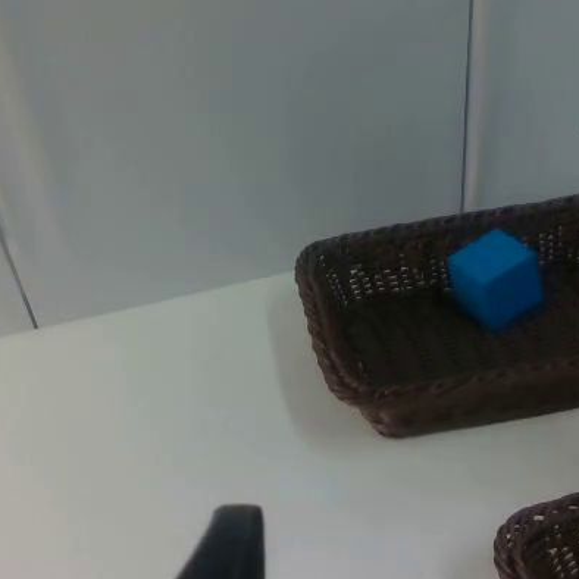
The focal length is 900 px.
Query: Quick check: the blue cube wider than 40 mm?
Result: yep
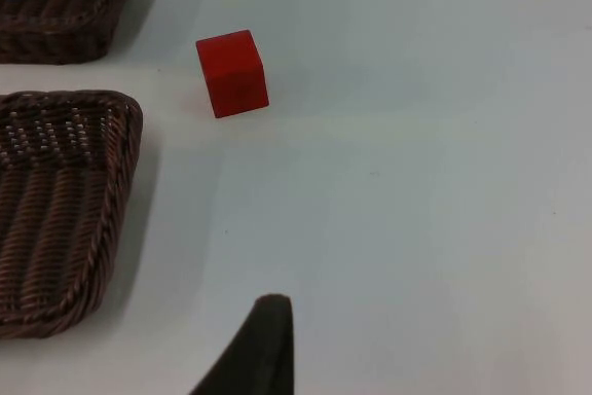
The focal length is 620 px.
Query: Quick check: the red cube wider than 60 mm?
Result: nope
